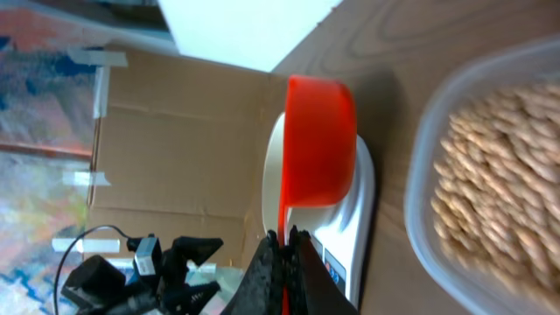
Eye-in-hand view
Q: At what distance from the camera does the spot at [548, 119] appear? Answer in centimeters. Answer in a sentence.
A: I'd estimate 12.1 centimeters.
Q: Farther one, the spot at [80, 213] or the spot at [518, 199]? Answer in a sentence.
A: It would be the spot at [80, 213].
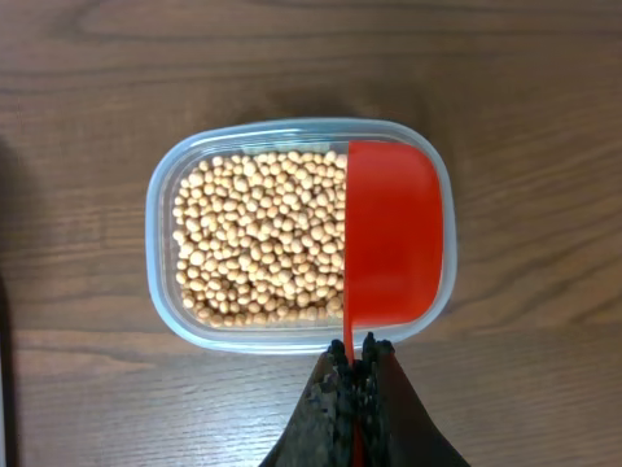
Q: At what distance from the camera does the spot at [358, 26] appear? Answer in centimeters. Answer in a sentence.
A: I'd estimate 29.5 centimeters.
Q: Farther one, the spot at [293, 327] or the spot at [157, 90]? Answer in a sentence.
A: It would be the spot at [157, 90].
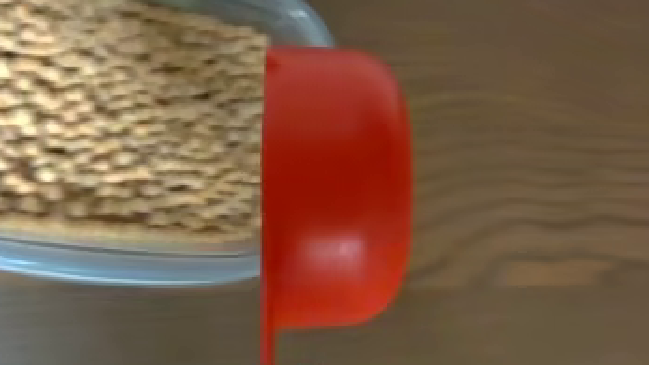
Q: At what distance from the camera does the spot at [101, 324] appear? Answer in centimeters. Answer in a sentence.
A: I'd estimate 27.6 centimeters.
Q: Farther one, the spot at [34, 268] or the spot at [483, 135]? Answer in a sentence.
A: It would be the spot at [483, 135].
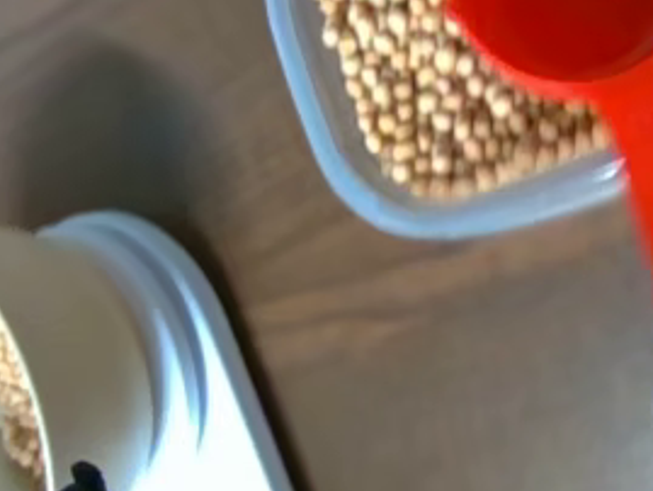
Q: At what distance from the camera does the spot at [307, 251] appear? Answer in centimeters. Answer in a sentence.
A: I'd estimate 35.1 centimeters.
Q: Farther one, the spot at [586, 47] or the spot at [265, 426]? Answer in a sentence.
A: It would be the spot at [265, 426].
